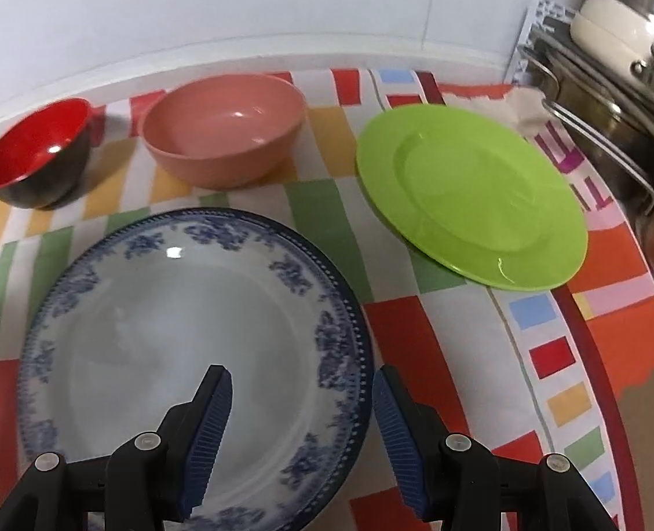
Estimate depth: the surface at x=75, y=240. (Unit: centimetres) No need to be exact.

23 centimetres

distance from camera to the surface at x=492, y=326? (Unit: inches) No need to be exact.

9 inches

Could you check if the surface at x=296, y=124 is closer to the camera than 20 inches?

Yes

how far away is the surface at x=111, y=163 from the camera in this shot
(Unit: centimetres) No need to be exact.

28 centimetres

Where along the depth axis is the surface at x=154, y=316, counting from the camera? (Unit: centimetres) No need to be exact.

20 centimetres

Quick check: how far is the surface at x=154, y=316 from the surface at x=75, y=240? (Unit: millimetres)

108 millimetres

